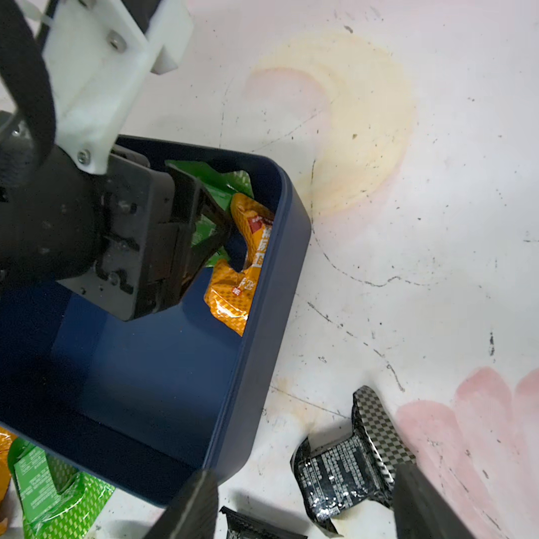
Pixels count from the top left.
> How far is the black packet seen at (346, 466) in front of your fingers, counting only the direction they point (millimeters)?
68
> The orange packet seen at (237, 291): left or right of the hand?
left
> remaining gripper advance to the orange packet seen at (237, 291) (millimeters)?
129
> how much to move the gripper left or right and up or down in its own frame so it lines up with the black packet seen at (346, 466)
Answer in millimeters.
right: 24 / down: 79
